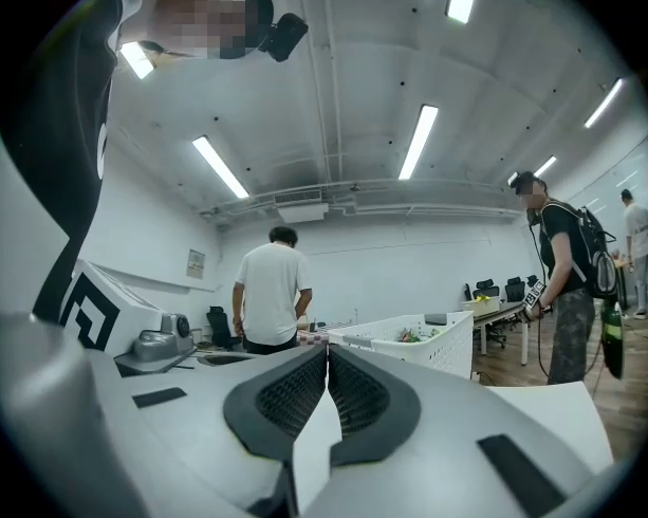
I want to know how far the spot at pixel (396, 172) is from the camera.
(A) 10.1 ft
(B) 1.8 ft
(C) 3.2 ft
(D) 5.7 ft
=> A
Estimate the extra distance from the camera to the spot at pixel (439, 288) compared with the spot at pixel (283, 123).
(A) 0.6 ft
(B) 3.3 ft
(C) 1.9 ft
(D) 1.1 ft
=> B
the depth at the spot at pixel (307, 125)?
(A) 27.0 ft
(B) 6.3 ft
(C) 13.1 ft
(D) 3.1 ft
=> B
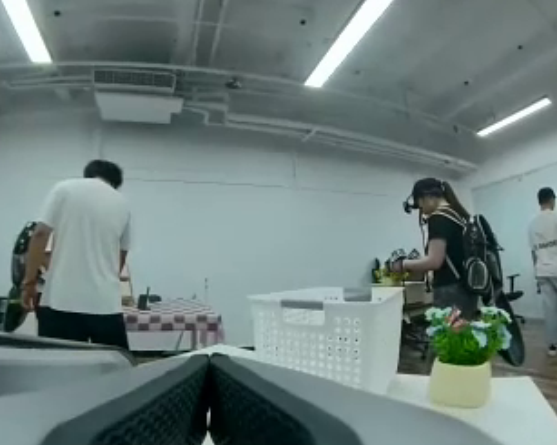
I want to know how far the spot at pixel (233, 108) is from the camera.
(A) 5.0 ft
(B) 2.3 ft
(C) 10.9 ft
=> C
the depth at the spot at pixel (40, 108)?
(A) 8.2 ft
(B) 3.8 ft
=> A
